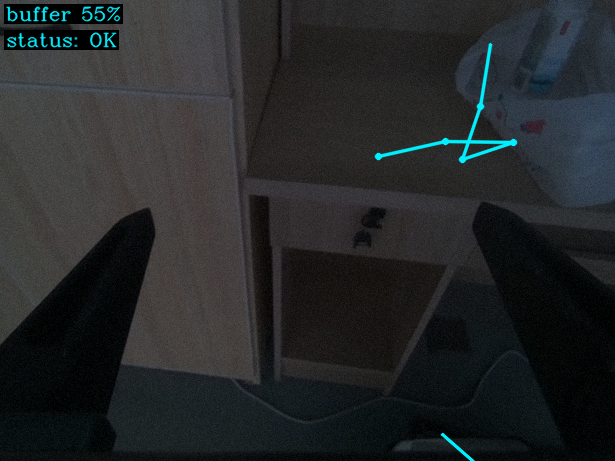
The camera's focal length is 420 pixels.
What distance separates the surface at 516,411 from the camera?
Maybe 100.3 cm.

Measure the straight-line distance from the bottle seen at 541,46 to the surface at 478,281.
roughly 77.7 cm

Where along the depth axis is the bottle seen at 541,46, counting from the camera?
It's 56.0 cm away.

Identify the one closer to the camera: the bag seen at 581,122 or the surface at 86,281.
The surface at 86,281 is closest.

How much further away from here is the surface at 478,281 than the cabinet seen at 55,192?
Looks like 67.6 cm.

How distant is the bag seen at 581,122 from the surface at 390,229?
It comes to 23.4 cm.

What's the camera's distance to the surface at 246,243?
Depth: 60.1 cm.

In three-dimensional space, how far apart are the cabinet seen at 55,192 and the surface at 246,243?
Somewhere around 26.7 cm.

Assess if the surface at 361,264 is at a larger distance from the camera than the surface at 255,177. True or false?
true

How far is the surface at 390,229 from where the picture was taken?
Close to 57.2 cm.

